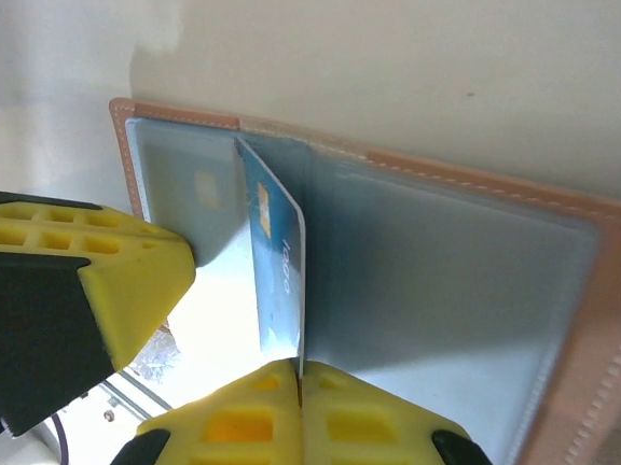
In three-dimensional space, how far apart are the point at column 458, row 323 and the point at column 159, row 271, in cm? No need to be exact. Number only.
9
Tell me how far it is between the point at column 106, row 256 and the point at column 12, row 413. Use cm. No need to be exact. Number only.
5
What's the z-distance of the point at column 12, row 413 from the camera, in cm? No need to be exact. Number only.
11
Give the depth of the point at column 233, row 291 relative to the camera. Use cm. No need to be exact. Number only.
15
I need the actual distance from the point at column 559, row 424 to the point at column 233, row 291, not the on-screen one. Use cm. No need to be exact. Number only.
10
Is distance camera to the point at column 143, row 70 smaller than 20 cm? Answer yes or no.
Yes.
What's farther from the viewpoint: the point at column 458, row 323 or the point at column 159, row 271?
point at column 159, row 271
